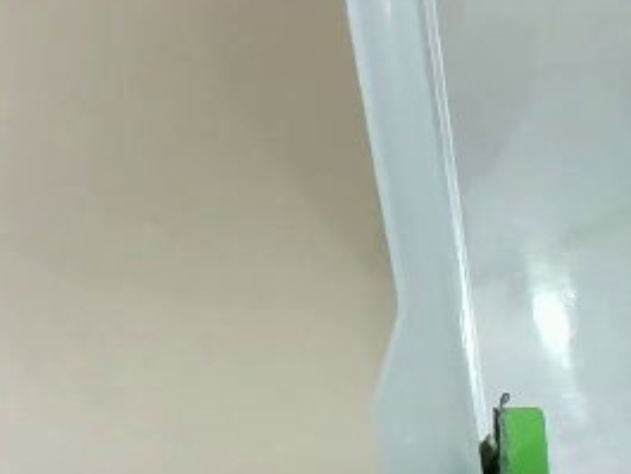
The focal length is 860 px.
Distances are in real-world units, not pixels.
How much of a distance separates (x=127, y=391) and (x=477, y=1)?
7.74 inches

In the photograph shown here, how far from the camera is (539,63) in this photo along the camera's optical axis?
184mm

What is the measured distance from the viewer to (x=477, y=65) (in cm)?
18.4

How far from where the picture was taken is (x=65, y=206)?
0.268 metres

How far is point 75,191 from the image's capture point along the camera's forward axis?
265mm

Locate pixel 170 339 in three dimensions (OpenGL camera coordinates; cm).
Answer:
(-4.9, -3.4, -28.9)

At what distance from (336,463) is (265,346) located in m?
0.057

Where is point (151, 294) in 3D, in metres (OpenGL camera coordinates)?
(-0.054, -0.019, -0.280)

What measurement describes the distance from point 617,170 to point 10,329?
218mm

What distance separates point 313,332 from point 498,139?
106 mm

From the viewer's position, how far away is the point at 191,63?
0.768 feet

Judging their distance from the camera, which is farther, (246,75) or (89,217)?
(89,217)

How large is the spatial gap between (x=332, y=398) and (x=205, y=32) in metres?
0.129

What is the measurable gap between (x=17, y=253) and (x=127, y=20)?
0.316 ft

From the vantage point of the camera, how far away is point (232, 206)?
255mm

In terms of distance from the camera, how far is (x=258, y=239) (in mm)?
260

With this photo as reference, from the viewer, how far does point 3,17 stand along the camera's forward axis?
9.36 inches

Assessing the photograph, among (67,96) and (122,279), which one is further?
(122,279)

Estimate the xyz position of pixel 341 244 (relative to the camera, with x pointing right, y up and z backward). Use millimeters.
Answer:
(8, -2, -255)

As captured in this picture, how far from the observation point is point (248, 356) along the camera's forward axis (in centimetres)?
28.5

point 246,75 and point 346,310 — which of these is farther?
point 346,310
